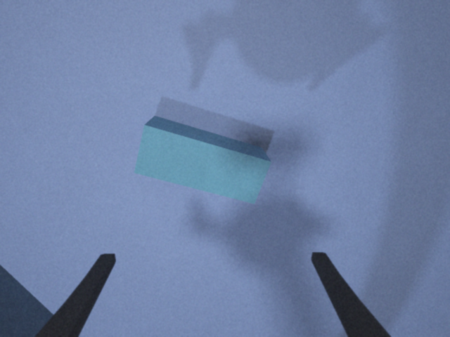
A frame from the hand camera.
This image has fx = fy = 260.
- how far left or right do the fingers have to go to be in line with the block at (201, 160)
Give it in cm.
- left by 1.2 centimeters
- Please estimate how far the block at (201, 160) lies ahead of the gripper tips along its pointing axis. Give it in cm.
- roughly 11.0 centimeters
- Needed: the hand-frame displacement taking the fingertips to the surface at (192, 271). Give it in cm.
- left by 3.0 centimeters; down by 15.2 centimeters; forward by 15.2 centimeters
